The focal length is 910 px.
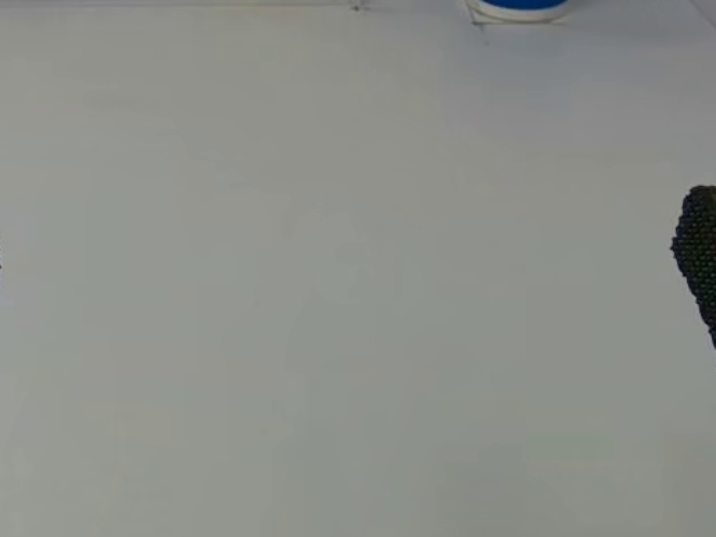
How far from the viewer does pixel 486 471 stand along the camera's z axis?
269mm

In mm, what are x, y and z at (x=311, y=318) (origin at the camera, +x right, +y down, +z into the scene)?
(-17, 17, 315)

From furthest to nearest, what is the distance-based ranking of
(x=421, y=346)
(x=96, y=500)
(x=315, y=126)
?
(x=315, y=126) > (x=421, y=346) > (x=96, y=500)

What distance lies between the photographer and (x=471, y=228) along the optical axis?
14.26 inches

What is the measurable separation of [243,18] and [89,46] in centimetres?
8.8

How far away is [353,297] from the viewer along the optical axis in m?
0.325

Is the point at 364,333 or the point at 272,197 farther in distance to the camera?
the point at 272,197

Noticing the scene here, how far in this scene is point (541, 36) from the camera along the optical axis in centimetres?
50.3

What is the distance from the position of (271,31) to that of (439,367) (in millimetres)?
260

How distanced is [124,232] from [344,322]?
0.321 feet

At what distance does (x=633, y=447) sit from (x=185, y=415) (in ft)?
0.447

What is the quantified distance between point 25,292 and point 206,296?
0.214ft

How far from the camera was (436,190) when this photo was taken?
382mm

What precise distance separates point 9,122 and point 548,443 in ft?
0.916

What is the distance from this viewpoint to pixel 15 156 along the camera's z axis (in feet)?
1.254

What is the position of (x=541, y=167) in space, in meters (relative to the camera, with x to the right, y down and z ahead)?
(0.078, -0.044, 0.400)

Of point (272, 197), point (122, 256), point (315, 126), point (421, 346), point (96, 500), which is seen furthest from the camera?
point (315, 126)

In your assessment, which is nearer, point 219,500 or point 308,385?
point 219,500

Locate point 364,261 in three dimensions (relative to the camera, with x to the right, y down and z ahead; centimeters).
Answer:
(0.1, -0.3, 34.2)

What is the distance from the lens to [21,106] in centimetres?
41.6

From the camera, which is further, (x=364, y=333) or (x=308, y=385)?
(x=364, y=333)

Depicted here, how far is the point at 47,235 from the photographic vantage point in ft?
1.122

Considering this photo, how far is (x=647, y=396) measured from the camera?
29.8 cm
